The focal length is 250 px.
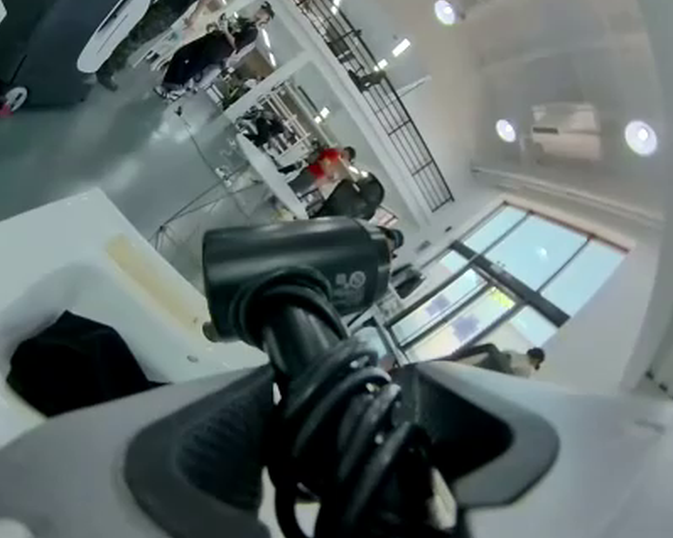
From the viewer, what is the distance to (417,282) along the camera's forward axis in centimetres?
570.3

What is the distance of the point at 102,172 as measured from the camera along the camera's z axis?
0.982 metres

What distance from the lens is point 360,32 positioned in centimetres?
443.9

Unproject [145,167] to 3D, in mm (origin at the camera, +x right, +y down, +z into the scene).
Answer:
(-1268, -646, 1370)

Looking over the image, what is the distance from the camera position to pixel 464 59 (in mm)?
4662

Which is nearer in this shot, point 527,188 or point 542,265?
point 542,265

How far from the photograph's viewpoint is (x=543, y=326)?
3.683 m

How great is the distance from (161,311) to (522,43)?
7074mm

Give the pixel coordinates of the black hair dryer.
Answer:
(299, 279)

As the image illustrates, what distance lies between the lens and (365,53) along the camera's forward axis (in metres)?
4.817

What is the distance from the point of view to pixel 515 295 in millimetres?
4341

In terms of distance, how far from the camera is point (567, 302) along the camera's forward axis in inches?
141.07

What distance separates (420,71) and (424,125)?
1379 mm

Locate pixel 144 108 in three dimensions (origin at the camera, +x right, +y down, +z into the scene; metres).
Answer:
(-1.730, -1.393, 1.684)

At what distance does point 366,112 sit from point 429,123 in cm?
180.3

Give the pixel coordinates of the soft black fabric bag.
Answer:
(80, 363)

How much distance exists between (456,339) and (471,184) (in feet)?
15.720

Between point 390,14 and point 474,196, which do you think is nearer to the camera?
point 390,14

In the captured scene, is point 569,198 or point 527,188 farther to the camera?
point 527,188
